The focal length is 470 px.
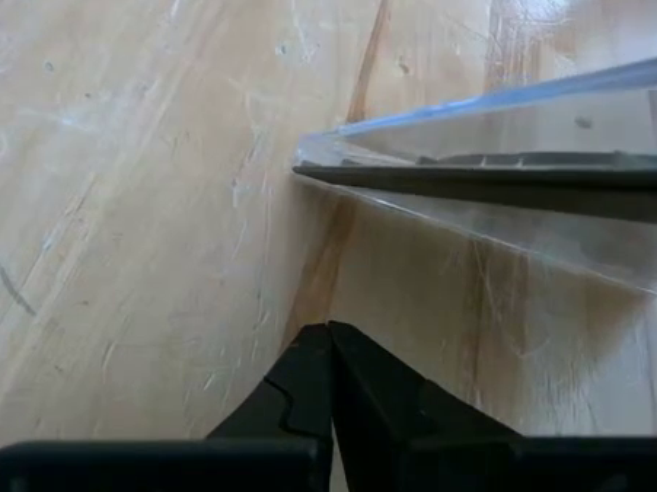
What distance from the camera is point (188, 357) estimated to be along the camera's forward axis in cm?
8.3

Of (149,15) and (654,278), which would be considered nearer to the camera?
(149,15)

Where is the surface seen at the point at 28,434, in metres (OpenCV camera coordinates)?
(-0.050, 0.032, 0.073)

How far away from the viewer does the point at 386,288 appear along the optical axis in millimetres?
104

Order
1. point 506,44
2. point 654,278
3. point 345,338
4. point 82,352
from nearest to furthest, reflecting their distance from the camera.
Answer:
point 82,352
point 345,338
point 654,278
point 506,44

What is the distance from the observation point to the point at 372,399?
0.07 meters

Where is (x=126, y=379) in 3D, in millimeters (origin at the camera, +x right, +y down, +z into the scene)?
(-34, 23, 77)

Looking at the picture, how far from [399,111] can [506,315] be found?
0.185ft

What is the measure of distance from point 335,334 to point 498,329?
1.62 inches

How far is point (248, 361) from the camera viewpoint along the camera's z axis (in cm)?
8.7

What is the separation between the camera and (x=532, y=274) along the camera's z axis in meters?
0.12

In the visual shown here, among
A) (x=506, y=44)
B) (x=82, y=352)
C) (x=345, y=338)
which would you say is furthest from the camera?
(x=506, y=44)

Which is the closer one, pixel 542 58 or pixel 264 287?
pixel 264 287

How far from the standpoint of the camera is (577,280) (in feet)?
0.42

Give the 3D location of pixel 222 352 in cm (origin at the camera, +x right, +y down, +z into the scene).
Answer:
(-2.0, 2.0, 8.6)

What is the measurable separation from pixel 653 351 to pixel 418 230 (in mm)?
74

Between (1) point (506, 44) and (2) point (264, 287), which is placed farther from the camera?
(1) point (506, 44)

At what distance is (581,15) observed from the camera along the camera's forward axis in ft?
0.62

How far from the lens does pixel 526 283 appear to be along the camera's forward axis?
0.397ft

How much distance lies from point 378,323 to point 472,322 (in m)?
0.02

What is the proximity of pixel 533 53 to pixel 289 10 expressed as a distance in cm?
8.9

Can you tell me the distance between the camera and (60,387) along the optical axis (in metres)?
0.07

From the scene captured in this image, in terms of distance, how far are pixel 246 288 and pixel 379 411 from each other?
0.04 meters
